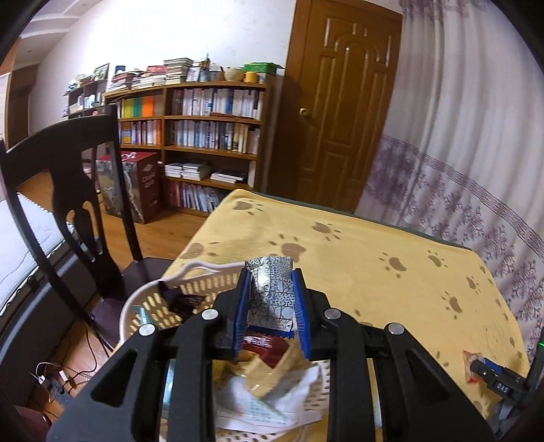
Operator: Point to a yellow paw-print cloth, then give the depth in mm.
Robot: (x=391, y=289), 303 mm
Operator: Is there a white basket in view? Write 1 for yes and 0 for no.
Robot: 1
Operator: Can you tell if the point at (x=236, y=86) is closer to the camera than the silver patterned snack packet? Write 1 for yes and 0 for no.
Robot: 0
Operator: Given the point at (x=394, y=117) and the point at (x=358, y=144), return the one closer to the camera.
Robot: The point at (x=394, y=117)
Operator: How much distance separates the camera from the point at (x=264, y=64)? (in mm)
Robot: Approximately 1095 mm
